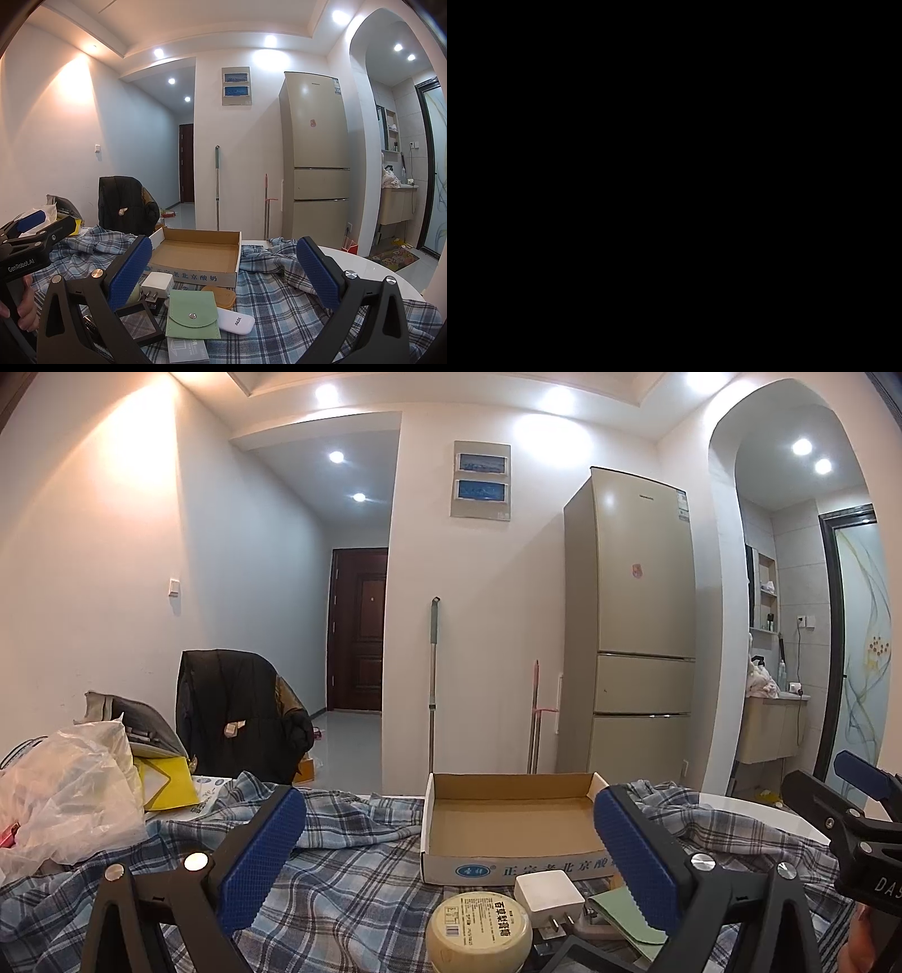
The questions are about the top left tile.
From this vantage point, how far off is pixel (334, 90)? About 1.07 meters
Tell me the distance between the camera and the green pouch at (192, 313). About 0.19 meters
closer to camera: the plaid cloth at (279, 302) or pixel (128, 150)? The plaid cloth at (279, 302)
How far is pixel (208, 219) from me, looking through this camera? About 1.85 meters
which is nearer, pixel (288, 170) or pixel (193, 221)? Pixel (288, 170)
